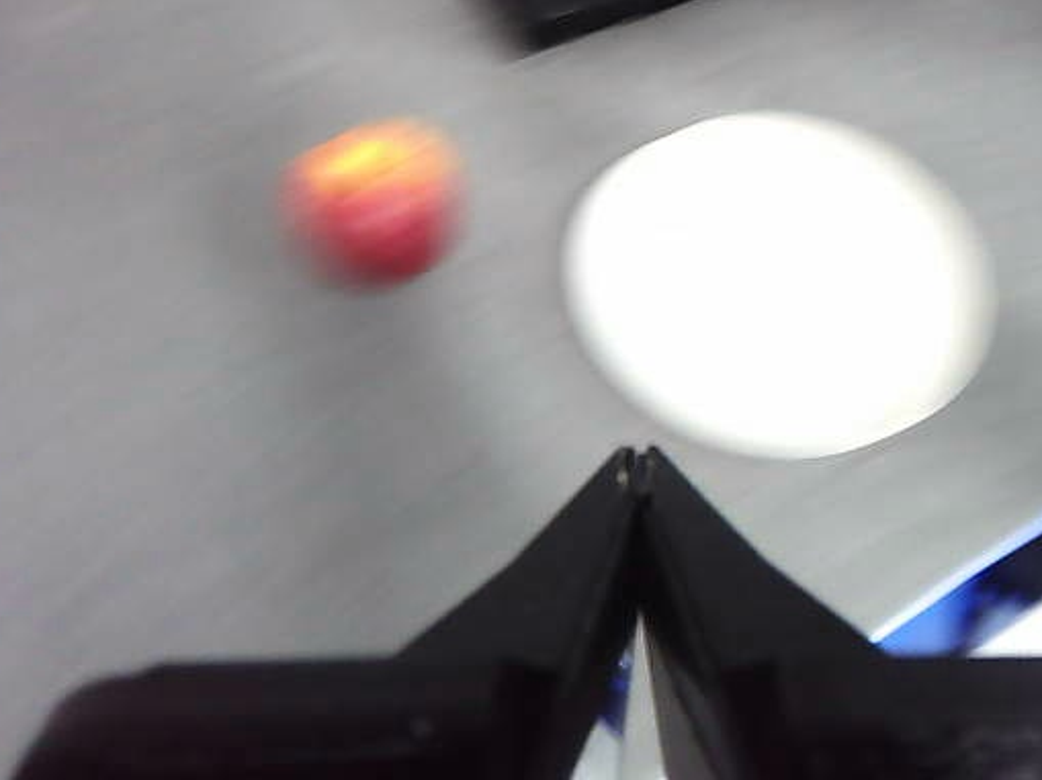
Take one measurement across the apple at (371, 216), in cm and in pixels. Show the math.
Actual size: about 7.6 cm
Edges: (371, 125), (371, 283)
Apparent size = 283 - 125 = 158 px
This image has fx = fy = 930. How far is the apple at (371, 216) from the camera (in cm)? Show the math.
Depth = focal length * actual size / apparent size = 930 * 7.6 / 158 = 44.7 cm
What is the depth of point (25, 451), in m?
0.413
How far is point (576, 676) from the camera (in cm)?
8.0
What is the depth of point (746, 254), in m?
0.505
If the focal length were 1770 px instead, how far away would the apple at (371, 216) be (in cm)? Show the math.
Depth = focal length * actual size / apparent size = 1770 * 7.6 / 158 = 85.1 cm
